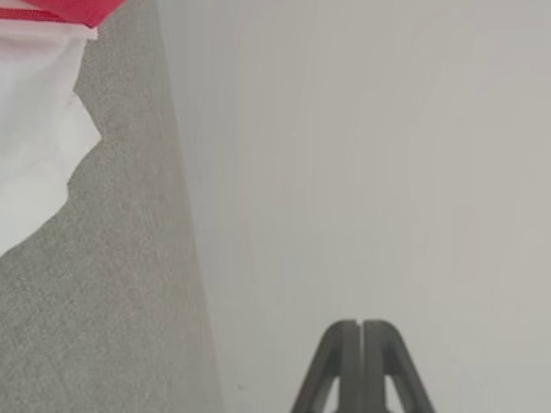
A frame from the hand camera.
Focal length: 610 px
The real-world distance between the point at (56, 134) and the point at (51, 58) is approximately 2.6 cm.
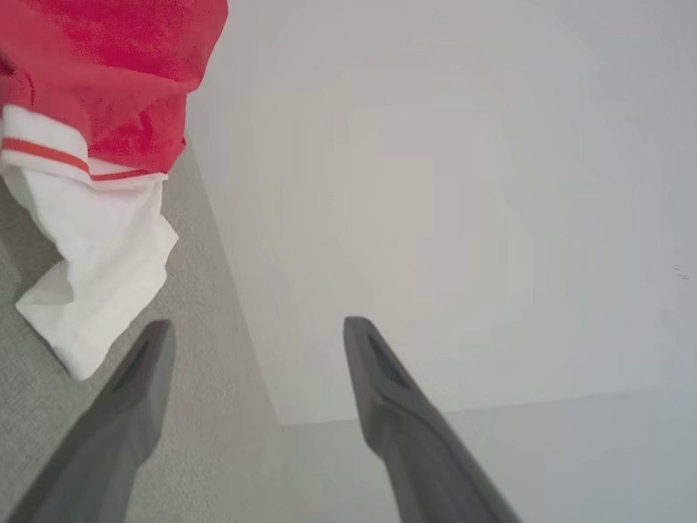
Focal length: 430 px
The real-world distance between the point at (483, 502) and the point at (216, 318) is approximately 30.4 cm.
